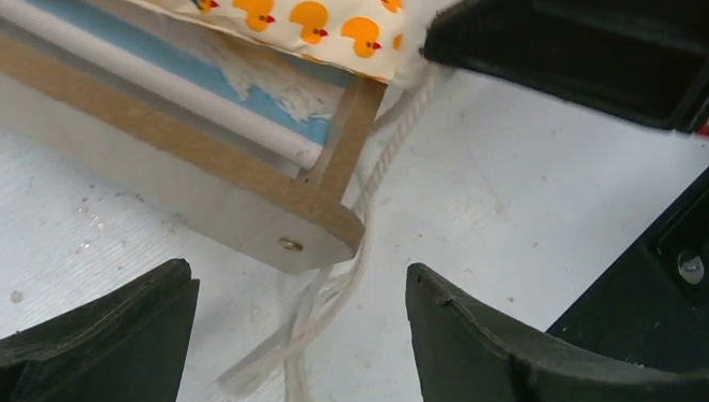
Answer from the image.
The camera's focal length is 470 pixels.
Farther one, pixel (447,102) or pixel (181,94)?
pixel (447,102)
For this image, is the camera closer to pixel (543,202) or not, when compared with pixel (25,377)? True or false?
False.
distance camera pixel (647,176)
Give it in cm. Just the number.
44.4
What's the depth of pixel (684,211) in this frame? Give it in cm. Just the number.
44.7
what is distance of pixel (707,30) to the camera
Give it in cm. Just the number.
14.1
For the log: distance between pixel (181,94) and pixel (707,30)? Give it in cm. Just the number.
18.9
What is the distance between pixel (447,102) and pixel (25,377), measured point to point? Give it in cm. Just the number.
36.1
